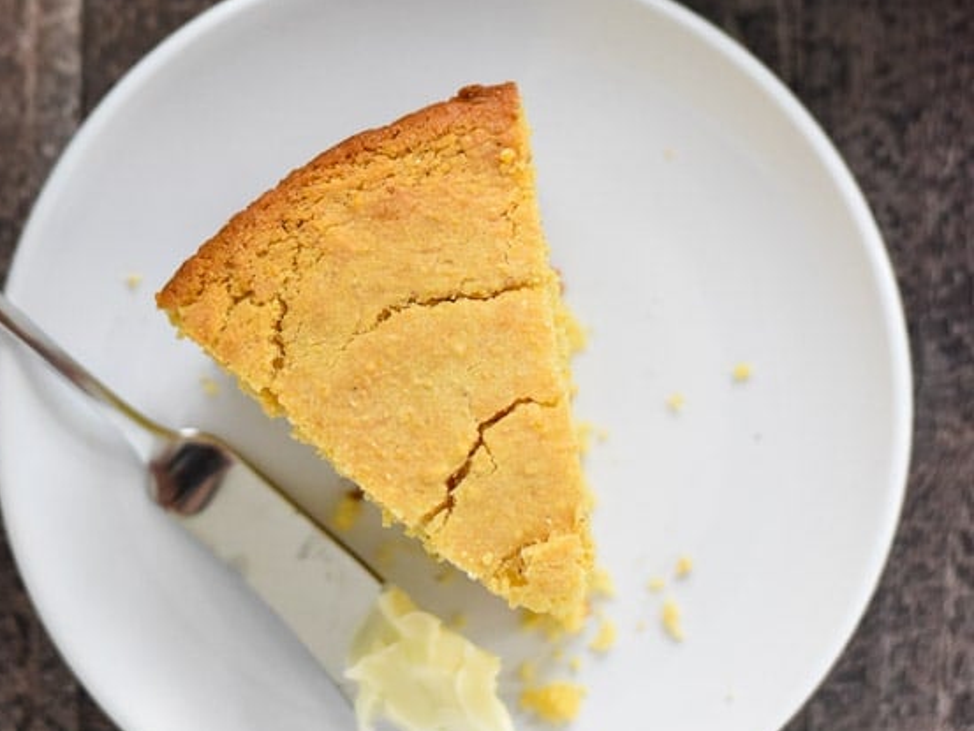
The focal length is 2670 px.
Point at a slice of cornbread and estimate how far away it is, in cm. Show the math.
Position in the image: (418, 337)
Edge pixels: (323, 154), (566, 626)
Apparent size = sqrt((566 - 323)^2 + (626 - 154)^2) = 531 px
Physical size ≈ 11.2 cm
Depth = focal length * physical size / apparent size = 2670 * 11.2 / 531 = 56.3 cm
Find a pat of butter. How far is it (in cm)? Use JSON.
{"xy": [428, 684], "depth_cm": 57.9}
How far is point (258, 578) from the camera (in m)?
0.595
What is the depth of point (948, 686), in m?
0.613
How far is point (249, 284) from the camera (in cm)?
56.6
